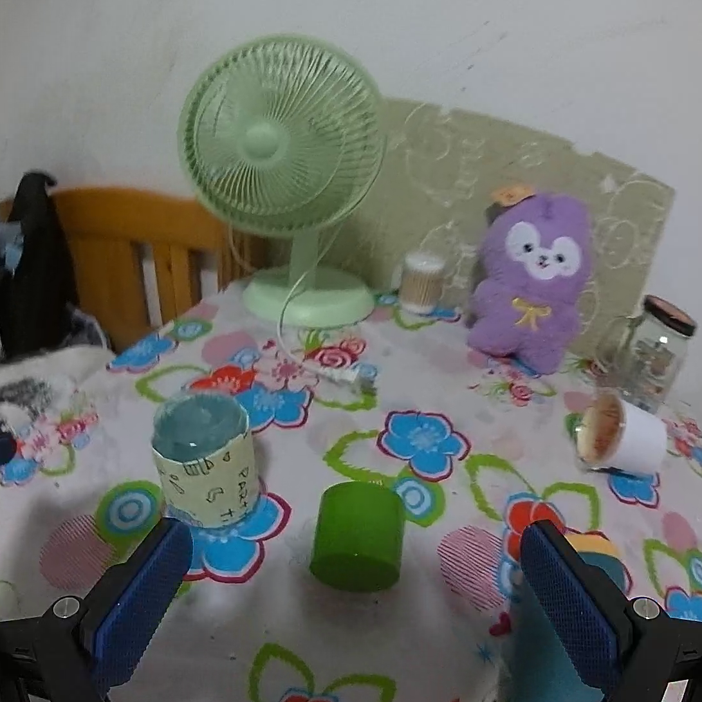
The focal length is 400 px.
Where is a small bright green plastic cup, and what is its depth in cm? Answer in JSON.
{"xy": [360, 527], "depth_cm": 20.2}
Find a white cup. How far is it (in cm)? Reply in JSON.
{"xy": [617, 435], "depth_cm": 28.8}
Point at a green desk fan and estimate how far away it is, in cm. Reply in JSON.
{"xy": [281, 136], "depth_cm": 28.8}
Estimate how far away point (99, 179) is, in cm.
59.9
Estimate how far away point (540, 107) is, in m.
0.346
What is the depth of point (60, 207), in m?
0.630
